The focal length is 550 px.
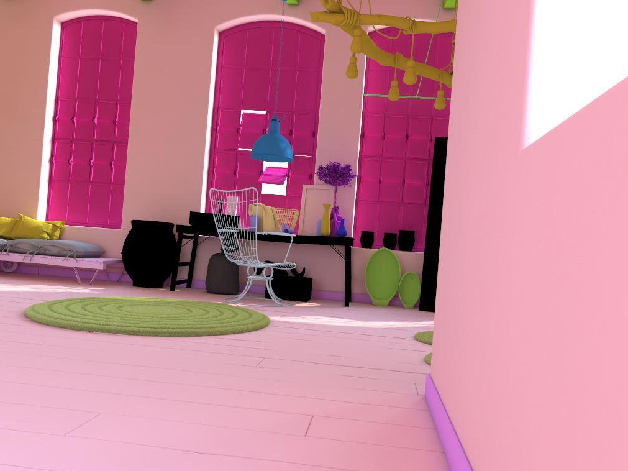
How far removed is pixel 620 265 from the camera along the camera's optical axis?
0.69m

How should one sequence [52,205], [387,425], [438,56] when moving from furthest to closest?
[52,205] → [438,56] → [387,425]

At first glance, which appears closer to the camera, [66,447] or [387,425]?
[66,447]

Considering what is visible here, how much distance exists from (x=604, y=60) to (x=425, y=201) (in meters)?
6.13

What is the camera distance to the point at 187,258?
24.3 ft

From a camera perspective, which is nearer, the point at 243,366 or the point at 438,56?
the point at 243,366

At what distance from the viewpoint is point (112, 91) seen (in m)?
7.81

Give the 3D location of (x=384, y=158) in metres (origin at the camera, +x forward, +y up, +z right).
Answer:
(7.36, 1.03, 0.94)

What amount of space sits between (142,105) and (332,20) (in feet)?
13.8

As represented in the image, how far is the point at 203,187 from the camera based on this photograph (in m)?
7.45

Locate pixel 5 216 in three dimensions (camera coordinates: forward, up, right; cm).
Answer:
(770, 26, -431)

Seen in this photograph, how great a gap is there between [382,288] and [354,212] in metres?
1.07

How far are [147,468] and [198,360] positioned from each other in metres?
1.47

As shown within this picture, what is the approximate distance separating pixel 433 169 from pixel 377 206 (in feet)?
2.88

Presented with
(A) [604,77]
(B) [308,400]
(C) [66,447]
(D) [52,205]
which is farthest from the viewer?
(D) [52,205]

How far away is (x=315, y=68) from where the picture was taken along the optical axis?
7.50 m

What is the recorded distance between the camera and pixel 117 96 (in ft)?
25.6

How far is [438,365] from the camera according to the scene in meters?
2.34

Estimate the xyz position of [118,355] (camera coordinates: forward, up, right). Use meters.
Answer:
(2.99, -0.65, -1.06)

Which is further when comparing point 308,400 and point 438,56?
point 438,56

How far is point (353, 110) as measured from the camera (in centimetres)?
721

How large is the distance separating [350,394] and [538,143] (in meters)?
1.74

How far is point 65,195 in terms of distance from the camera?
785cm
